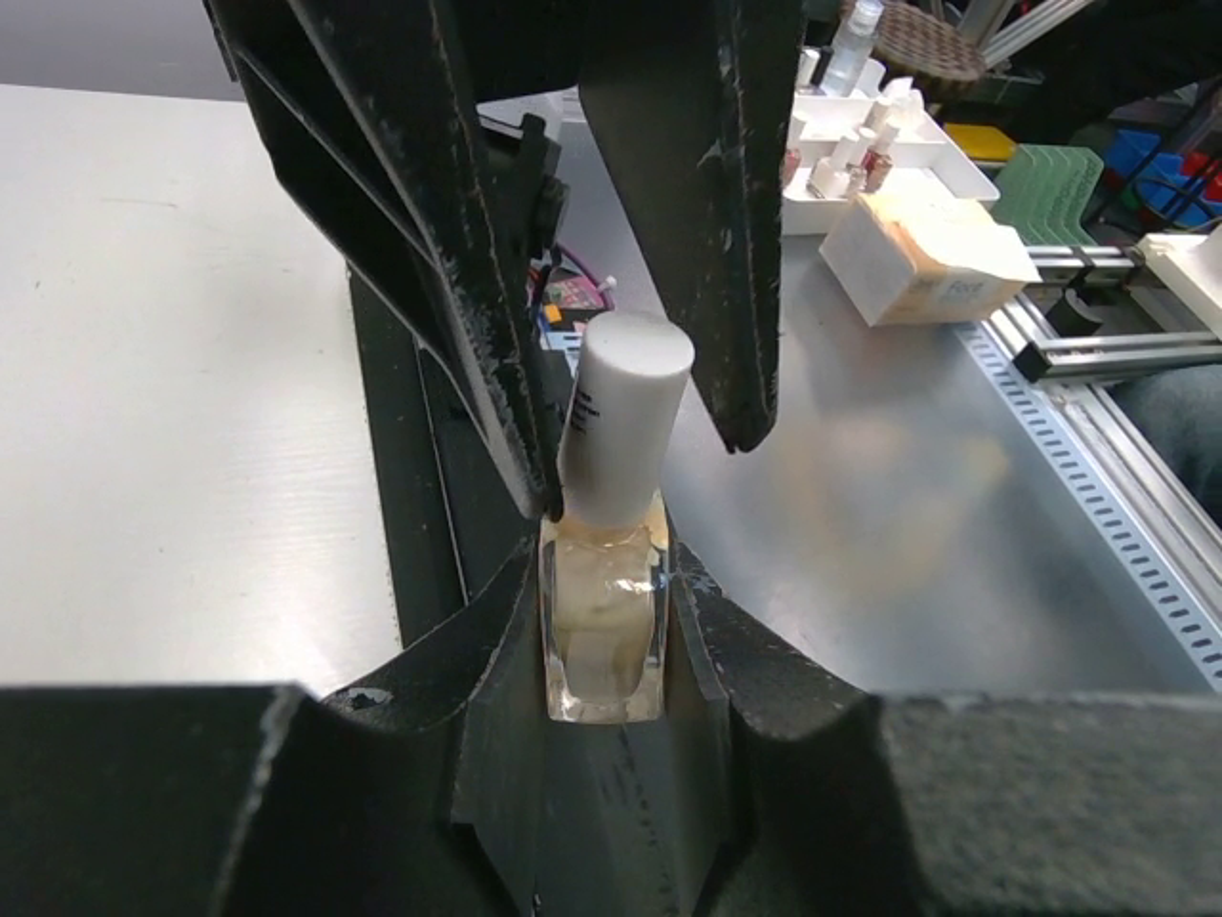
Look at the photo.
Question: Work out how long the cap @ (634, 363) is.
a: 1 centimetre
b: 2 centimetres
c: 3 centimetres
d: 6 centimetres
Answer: c

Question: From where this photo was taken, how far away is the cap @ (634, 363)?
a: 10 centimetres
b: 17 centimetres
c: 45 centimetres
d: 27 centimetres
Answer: a

